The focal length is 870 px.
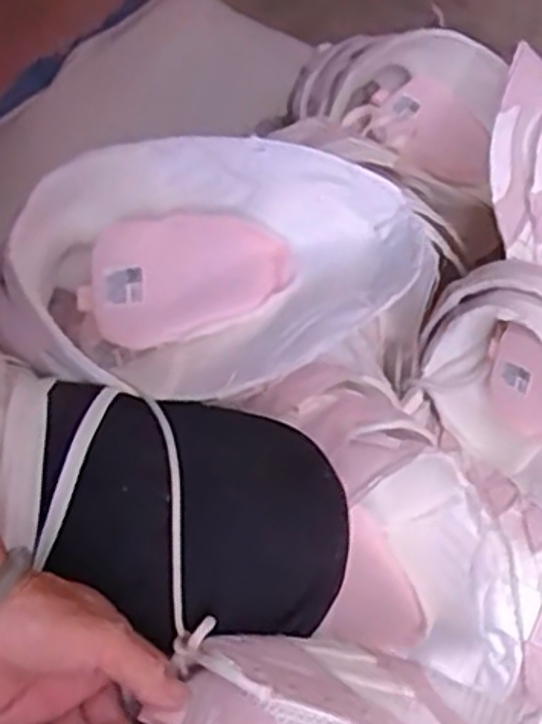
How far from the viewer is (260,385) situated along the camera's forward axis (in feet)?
1.55

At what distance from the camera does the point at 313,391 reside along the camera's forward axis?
570mm

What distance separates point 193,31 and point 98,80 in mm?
155

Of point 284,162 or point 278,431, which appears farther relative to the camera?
point 284,162

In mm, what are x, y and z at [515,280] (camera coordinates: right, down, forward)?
(165, -55, 591)

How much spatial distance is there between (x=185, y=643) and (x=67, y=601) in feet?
0.26

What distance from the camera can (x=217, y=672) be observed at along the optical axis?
0.40 metres

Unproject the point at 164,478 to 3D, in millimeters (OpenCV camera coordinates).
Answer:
(-53, 58, 429)

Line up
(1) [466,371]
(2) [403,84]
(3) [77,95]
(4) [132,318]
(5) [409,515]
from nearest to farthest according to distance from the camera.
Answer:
(4) [132,318] < (5) [409,515] < (1) [466,371] < (2) [403,84] < (3) [77,95]

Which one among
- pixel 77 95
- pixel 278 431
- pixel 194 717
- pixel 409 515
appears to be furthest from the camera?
pixel 77 95

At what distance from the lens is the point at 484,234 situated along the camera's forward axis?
2.402 feet

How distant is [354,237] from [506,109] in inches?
7.64

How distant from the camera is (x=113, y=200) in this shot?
538 millimetres

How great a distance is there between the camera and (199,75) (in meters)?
1.12

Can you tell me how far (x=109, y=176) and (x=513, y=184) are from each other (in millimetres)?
299

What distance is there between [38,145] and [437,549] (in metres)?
0.72

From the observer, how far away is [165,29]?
117.0 centimetres

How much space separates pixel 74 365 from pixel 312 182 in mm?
179

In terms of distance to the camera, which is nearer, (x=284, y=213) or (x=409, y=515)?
(x=284, y=213)

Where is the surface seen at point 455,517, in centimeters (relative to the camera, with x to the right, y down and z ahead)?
(12.5, 10.5, 58.2)

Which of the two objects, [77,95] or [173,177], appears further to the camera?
[77,95]

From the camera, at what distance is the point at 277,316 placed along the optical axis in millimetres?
499

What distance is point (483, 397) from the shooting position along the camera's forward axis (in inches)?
26.10
